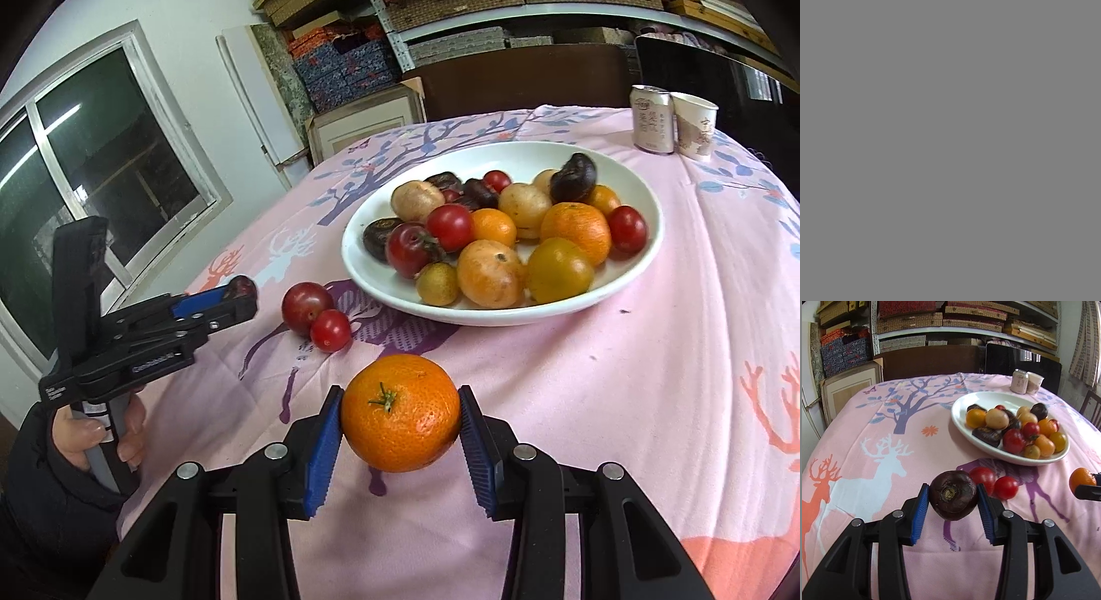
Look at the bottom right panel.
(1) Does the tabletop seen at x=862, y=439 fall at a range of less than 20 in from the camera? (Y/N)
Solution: Y
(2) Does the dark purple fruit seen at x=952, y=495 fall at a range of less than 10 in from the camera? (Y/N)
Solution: Y
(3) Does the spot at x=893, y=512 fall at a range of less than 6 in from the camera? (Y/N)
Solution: Y
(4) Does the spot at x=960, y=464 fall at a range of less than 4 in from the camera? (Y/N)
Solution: N
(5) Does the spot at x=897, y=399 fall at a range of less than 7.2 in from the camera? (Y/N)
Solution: N
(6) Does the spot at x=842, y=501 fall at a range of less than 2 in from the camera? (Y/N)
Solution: N
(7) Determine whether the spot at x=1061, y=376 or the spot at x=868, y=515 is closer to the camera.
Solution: The spot at x=868, y=515
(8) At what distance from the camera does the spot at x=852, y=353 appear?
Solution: 31.9 in
